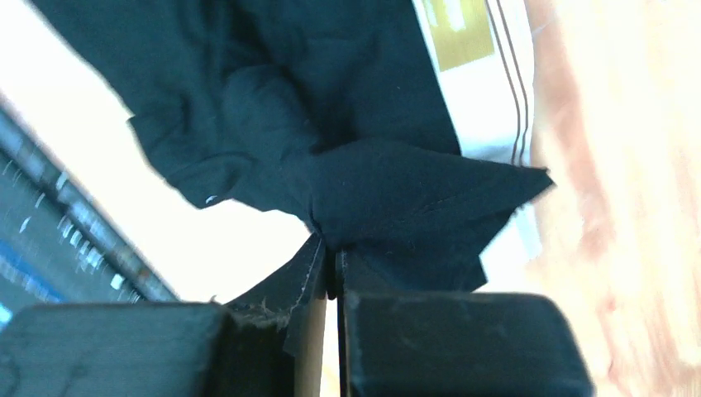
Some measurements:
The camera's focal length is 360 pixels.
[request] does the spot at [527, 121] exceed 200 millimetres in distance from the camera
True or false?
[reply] false
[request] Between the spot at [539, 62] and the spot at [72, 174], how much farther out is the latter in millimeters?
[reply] By about 64 millimetres.
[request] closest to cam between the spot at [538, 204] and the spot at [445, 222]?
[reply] Closer: the spot at [445, 222]
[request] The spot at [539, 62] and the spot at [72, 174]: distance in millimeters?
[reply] Looks like 269 millimetres.
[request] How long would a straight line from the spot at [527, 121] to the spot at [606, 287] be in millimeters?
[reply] About 118 millimetres.
